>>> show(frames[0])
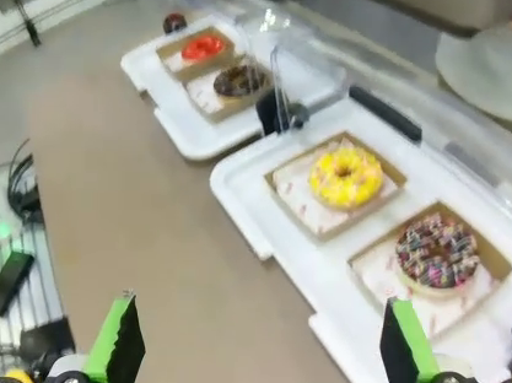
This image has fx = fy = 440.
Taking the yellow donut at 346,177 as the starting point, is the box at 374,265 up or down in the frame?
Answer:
down
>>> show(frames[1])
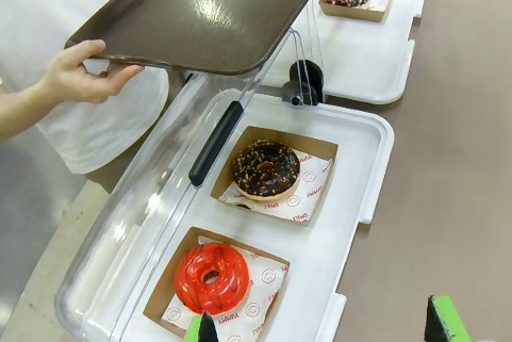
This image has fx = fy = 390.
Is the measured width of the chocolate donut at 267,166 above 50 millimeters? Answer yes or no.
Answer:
yes
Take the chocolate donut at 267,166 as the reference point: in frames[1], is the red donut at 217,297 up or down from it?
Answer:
down
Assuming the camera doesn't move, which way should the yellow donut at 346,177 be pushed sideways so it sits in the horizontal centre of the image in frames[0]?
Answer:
left
